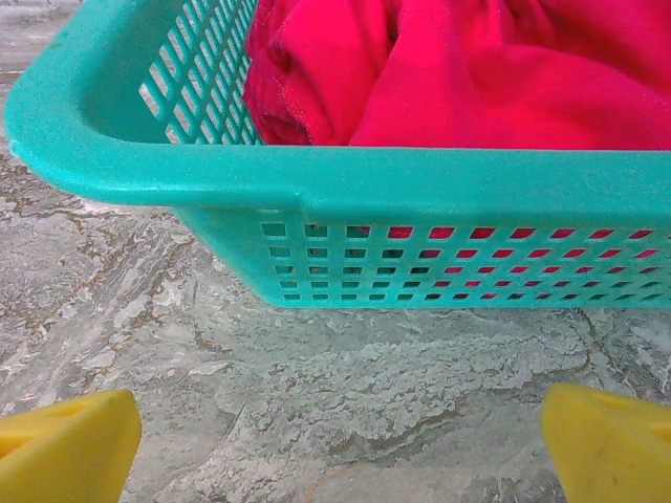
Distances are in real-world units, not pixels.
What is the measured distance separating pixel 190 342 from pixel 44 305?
0.067 metres

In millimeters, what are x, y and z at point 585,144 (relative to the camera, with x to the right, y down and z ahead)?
(85, -37, 139)

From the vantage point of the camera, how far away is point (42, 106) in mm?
80

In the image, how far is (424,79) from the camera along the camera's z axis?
12.9 centimetres

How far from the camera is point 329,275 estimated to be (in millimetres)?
130

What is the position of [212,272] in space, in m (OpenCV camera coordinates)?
(-0.056, 0.009, 0.184)

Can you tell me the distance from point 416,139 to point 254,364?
10.1cm

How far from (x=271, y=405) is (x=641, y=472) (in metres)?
0.112

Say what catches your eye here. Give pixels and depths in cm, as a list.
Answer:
- teal basket (314,184): 6.8 cm
- table (346,389): 15.3 cm
- red t-shirt (473,73): 15.1 cm

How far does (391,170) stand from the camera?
0.230 ft

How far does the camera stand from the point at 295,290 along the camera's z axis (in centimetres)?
14.7

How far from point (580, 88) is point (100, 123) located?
0.157 m

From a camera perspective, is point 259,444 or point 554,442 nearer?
point 554,442

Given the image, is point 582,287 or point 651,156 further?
point 582,287

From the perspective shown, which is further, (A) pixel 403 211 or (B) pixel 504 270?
(B) pixel 504 270

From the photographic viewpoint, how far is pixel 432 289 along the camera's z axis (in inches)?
5.77

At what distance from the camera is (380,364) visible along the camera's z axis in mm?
159

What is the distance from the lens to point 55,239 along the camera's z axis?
194 mm
